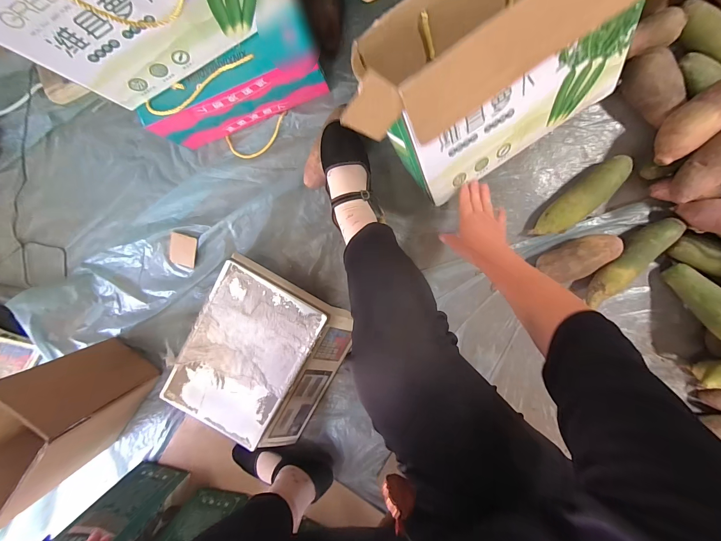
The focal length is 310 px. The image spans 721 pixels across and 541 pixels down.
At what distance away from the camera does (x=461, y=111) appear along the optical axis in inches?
17.05

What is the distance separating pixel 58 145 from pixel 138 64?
0.458 meters

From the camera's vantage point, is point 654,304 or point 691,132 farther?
point 654,304

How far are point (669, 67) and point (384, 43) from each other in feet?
1.632

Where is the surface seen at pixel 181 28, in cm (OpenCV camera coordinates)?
(-26.6, -35.9, 45.7)

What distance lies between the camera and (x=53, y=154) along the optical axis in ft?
2.448

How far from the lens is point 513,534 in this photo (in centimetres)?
22.5

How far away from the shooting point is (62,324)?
776mm

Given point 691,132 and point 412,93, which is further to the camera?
point 691,132

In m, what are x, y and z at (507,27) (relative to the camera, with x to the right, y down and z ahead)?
(0.171, -0.283, 0.359)

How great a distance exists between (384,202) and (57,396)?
81.4 cm

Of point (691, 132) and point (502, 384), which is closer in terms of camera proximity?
point (691, 132)

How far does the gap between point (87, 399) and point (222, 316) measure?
16.79 inches

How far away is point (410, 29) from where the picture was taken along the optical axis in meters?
0.454

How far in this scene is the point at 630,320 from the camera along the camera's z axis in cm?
64.5

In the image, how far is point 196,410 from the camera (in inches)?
25.57

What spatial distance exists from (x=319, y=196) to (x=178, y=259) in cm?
36.8

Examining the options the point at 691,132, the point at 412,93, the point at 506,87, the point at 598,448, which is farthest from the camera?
the point at 691,132

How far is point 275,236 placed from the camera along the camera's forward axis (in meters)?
0.693

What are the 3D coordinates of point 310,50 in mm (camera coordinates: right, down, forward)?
(-87, -379, 529)

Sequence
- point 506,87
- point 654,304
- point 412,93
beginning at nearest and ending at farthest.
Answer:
1. point 412,93
2. point 506,87
3. point 654,304

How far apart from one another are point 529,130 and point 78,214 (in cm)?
104.0

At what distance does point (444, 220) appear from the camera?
65.5 cm
